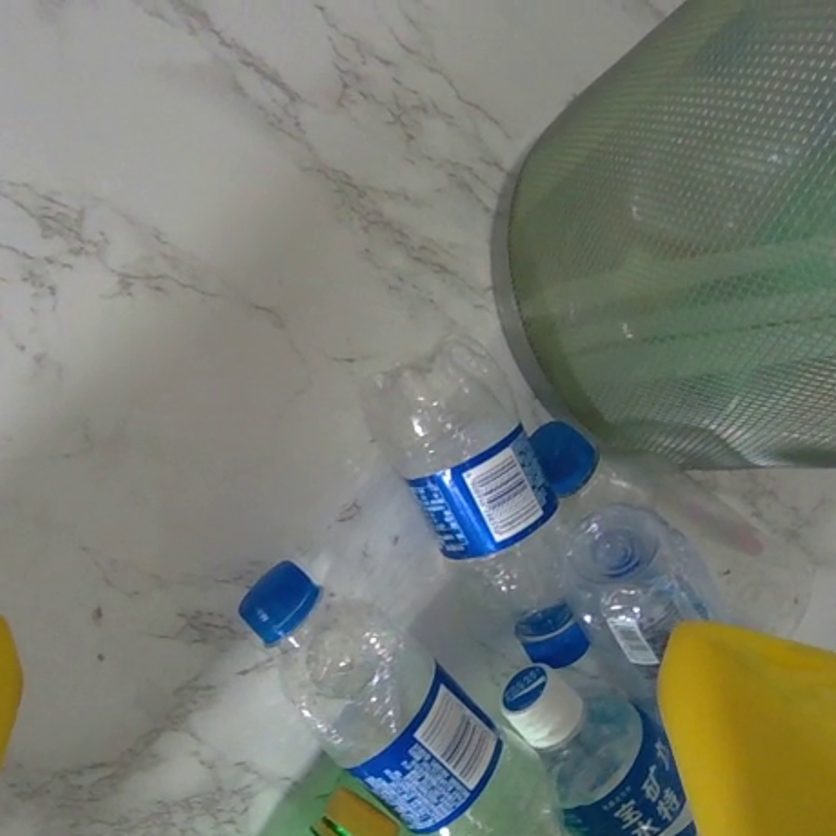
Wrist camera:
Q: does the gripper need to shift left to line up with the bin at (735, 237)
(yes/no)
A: No.
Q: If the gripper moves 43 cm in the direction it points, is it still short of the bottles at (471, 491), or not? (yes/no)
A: No.
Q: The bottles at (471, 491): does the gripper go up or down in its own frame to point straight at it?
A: down
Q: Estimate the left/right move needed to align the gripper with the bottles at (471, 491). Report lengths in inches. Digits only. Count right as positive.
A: 2.1
